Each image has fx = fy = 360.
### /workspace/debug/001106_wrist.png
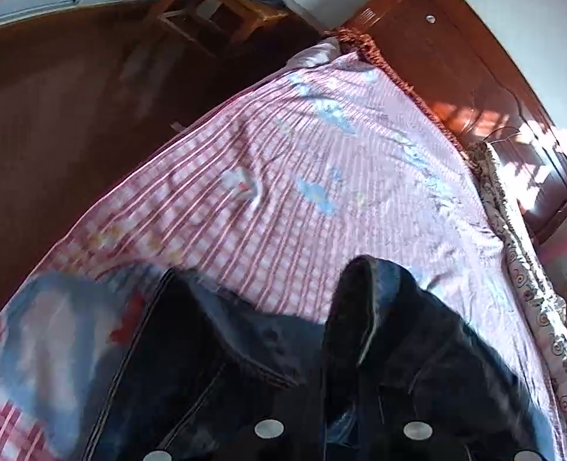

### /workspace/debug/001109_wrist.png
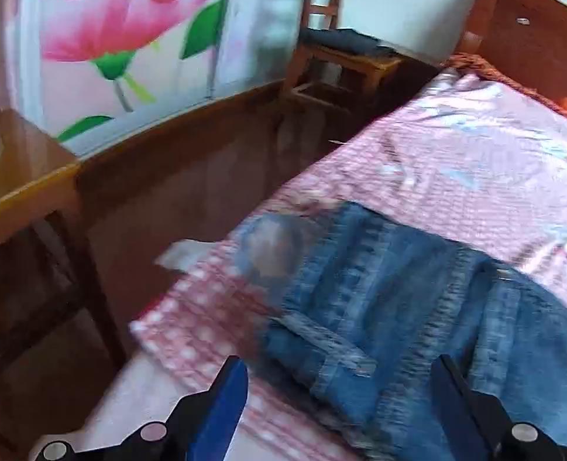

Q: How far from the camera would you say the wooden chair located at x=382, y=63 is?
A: about 122.3 centimetres
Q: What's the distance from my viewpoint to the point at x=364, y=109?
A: about 133.5 centimetres
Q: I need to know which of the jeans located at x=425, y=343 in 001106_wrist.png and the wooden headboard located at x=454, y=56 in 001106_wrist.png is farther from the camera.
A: the wooden headboard
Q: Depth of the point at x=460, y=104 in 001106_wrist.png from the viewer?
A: about 164.0 centimetres
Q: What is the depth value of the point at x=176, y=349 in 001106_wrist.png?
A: about 16.3 centimetres
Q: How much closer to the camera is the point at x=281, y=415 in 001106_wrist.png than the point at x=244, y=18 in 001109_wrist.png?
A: 123.1 centimetres
